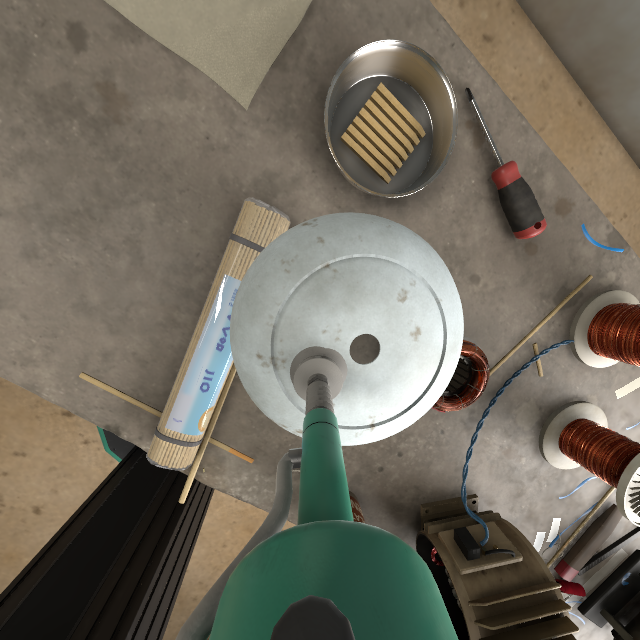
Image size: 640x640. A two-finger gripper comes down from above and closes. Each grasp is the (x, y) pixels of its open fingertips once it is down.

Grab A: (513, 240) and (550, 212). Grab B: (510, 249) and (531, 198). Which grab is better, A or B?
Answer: B

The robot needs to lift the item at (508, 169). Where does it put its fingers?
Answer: [[479, 185], [518, 162]]

